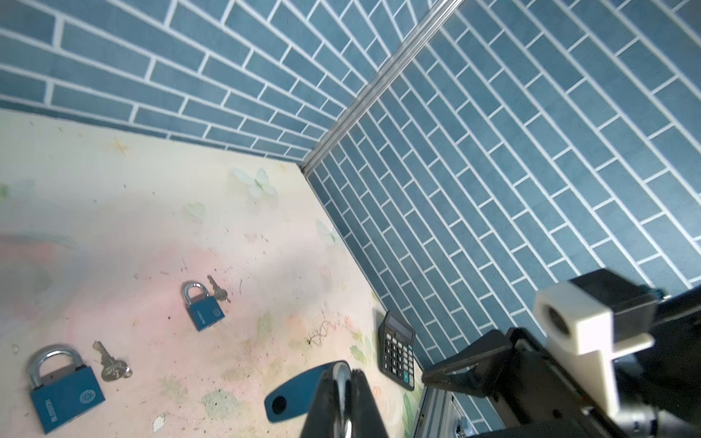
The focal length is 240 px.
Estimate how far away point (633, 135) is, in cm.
47.3
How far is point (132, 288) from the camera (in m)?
0.30
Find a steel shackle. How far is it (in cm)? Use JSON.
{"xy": [59, 349], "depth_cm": 23.3}
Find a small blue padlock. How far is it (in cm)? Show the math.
Location: (205, 312)
Opposite edges: (188, 281), (212, 324)
Size in the image = √((212 − 188)² + (324 − 281)²) = 49 px
True size ≈ 6.8 cm
Distance from the camera = focal length × true size / size in the image = 240 × 6.8 / 49 = 33.3 cm
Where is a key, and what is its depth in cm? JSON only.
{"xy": [115, 368], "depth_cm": 25.4}
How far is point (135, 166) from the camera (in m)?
0.39
